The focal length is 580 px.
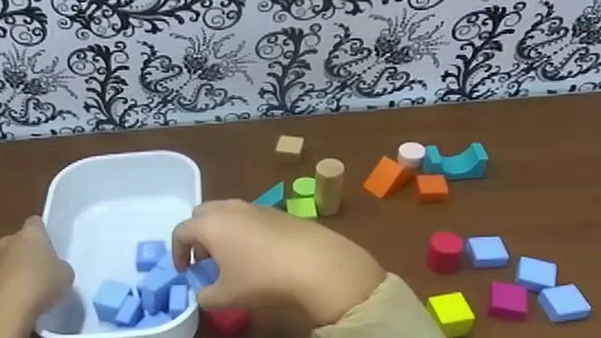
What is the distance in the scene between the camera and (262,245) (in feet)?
1.300

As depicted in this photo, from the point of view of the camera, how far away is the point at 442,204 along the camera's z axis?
685mm

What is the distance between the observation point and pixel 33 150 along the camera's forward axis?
0.799 meters

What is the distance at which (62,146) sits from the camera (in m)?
0.808

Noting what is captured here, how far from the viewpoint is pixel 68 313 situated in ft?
1.773

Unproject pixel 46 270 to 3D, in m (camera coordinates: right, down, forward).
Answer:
(-0.221, 0.087, 0.476)

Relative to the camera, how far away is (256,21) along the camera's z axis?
730mm

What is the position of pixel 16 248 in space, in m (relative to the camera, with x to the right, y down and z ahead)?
(-0.254, 0.069, 0.486)

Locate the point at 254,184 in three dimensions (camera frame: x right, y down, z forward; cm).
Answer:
(-5.9, 2.0, 74.8)

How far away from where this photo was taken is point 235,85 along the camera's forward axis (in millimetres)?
792

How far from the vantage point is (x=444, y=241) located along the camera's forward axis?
0.603 metres

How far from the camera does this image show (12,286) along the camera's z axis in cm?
44.7
